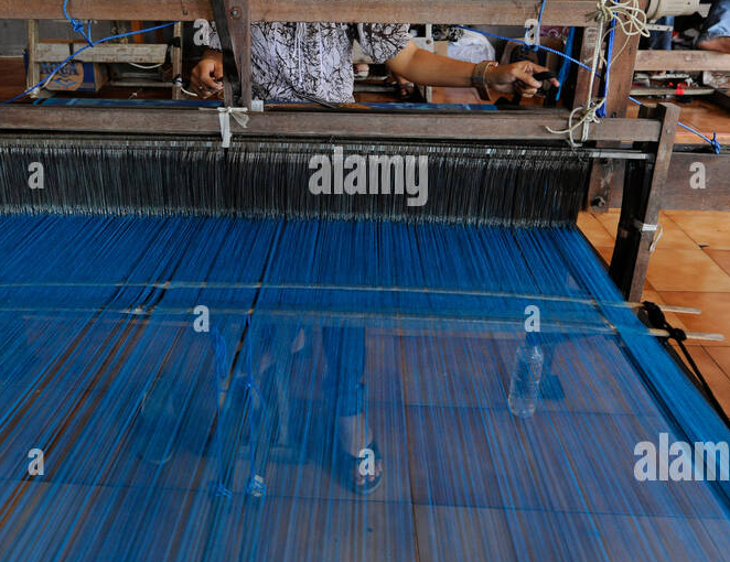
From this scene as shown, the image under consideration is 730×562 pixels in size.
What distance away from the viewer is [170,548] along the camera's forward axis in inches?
37.5

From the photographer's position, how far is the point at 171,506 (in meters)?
1.01

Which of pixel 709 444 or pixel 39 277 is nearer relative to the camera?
pixel 709 444

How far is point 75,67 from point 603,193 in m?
4.03

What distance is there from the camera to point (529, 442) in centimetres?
114

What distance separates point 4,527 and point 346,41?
1707 millimetres

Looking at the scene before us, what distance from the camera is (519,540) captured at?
0.98 metres

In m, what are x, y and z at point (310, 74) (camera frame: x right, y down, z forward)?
(-0.17, -0.64, 2.20)

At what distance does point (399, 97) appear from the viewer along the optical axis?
4866mm

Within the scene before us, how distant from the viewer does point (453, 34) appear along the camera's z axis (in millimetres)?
4469

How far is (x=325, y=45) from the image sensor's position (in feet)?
7.16

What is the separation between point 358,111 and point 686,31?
15.4 feet

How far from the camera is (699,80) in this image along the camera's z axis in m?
5.16

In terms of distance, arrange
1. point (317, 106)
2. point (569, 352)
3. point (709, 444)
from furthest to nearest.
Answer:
point (317, 106) → point (569, 352) → point (709, 444)

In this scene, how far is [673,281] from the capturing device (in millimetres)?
3000

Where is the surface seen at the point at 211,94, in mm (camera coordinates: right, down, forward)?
(-471, -575, 2176)

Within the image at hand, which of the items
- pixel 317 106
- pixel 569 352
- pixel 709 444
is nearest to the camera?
pixel 709 444

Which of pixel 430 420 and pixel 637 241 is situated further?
pixel 637 241

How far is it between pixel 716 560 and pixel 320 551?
0.51 meters

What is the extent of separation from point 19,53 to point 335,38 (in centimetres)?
499

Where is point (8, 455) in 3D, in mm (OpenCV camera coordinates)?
(-521, 253, 1080)

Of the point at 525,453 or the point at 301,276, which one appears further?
the point at 301,276

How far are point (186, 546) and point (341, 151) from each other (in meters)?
0.90
